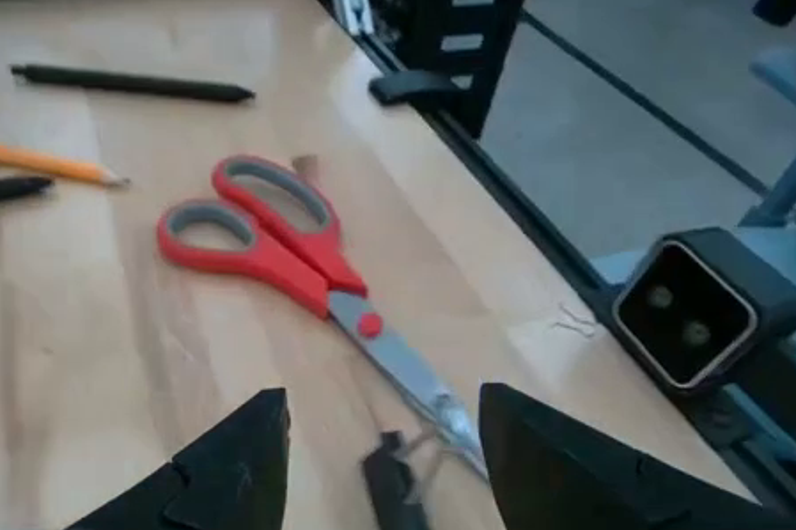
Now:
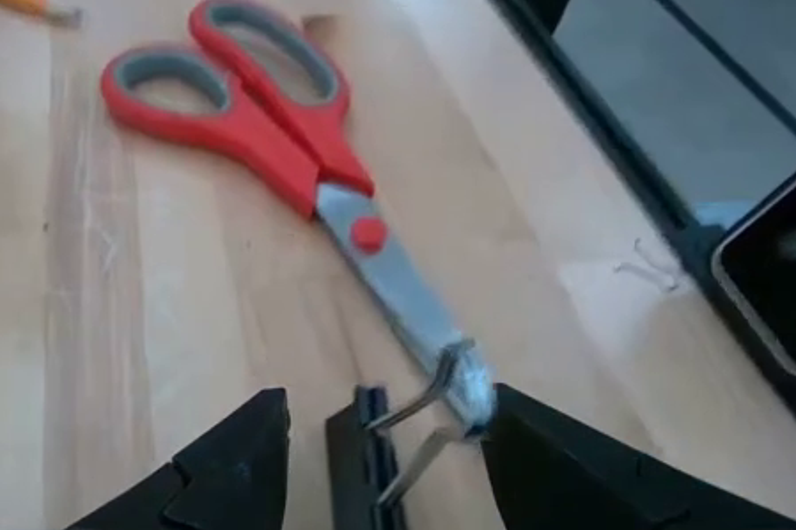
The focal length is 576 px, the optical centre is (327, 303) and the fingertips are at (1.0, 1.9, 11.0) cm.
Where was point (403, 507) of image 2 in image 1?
[422, 506]
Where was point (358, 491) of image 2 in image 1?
[391, 500]
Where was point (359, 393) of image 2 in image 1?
[384, 438]
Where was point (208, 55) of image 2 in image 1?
[230, 203]
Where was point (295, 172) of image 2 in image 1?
[310, 286]
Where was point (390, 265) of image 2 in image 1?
[388, 344]
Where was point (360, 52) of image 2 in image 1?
[339, 180]
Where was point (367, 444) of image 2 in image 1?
[394, 468]
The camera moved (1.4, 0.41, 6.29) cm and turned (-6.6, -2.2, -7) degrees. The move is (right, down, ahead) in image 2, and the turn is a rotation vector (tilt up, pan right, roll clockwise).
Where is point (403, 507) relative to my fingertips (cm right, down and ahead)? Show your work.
Same point in image 1: (422, 506)
Lens distortion: small
Without the rotation = (422, 506) rotated by (6.6, 2.2, 7) degrees = (420, 446)
Disparity in y = 446 - 507 = -61 px
Pixels from centre = 446 - 303 = 143 px
Depth = (focal length × move down - pixels from centre × move ahead) / disparity = (576 × 0.41 - 143 × 6.29) / (-61) = (236.16 - 899.47) / (-61) = -663.31 / (-61) = 10.9 cm
Right of the camera = (x - centre x) × depth / focal length = (403 - 327) × 10.9 / 576 = 1.4 cm
Down from the camera = (y - centre y) × depth / focal length = (507 - 303) × 10.9 / 576 = 3.9 cm
From the fingertips = (right, down, depth) - fingertips = (1.4, 3.9, 10.9) - (1.0, 1.9, 11.0) = (0.4, 2.0, -0.1) cm
Between the fingers? no
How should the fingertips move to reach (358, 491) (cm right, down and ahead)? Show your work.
Same point in image 1: (391, 500)
Lens distortion: small
Without the rotation = (391, 500) rotated by (6.6, 2.2, 7) degrees = (391, 437)
Disparity in y = 437 - 491 = -54 px
Pixels from centre = 437 - 303 = 134 px
Depth = (focal length × move down - pixels from centre × move ahead) / disparity = (576 × 0.41 - 134 × 6.29) / (-54) = (236.16 - 842.86) / (-54) = -606.7 / (-54) = 11.2 cm
Right of the camera = (x - centre x) × depth / focal length = (358 - 327) × 11.2 / 576 = 0.6 cm
Down from the camera = (y - centre y) × depth / focal length = (491 - 303) × 11.2 / 576 = 3.7 cm
From the fingertips = (right, down, depth) - fingertips = (0.6, 3.7, 11.2) - (1.0, 1.9, 11.0) = (-0.4, 1.8, 0.2) cm
Between the fingers? maybe
